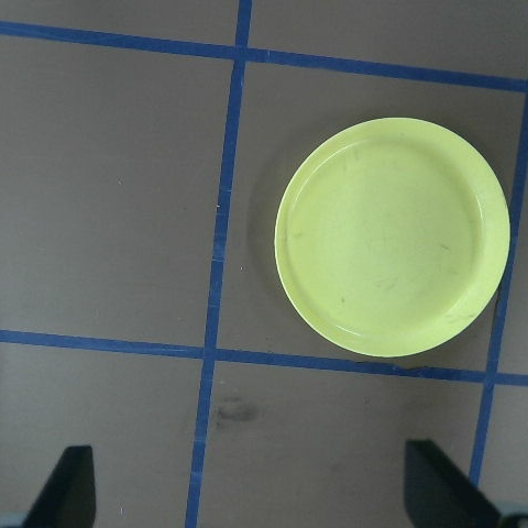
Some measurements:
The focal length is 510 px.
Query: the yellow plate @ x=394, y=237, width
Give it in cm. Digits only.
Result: 18.4
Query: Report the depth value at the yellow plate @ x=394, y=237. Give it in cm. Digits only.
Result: 40.4
